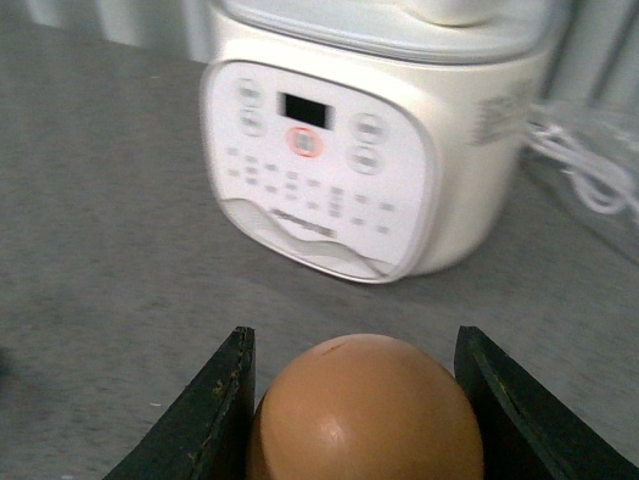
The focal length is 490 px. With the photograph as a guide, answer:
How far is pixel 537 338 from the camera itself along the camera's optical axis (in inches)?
12.29

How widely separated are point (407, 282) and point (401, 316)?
0.031 meters

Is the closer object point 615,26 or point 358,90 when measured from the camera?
point 358,90

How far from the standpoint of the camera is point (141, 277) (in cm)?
34.0

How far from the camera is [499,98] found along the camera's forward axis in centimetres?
23.7

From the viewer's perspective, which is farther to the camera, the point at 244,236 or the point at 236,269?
the point at 244,236

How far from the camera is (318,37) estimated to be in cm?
23.0

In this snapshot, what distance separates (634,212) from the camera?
383 mm

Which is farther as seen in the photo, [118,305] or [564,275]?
[564,275]

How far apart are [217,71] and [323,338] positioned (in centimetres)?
17.0

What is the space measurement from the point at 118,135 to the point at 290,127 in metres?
0.293

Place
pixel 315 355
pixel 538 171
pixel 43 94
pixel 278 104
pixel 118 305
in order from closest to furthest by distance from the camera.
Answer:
pixel 315 355, pixel 278 104, pixel 118 305, pixel 538 171, pixel 43 94

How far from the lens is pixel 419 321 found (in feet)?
1.044

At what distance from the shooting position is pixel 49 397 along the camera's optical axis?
0.886ft

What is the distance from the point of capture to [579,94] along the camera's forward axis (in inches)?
17.03

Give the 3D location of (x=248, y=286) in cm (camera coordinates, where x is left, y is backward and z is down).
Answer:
(4.9, -33.6, 3.3)

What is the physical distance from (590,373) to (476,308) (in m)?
0.075

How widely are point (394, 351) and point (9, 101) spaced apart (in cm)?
59.8

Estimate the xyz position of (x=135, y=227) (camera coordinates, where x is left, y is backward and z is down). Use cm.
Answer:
(14.6, -37.9, -1.0)

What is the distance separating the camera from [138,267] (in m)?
0.347

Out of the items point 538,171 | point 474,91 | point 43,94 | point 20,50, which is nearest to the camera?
point 474,91

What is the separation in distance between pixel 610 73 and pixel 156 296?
16.30 inches

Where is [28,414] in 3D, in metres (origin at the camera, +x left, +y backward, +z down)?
(0.161, -0.262, 0.097)
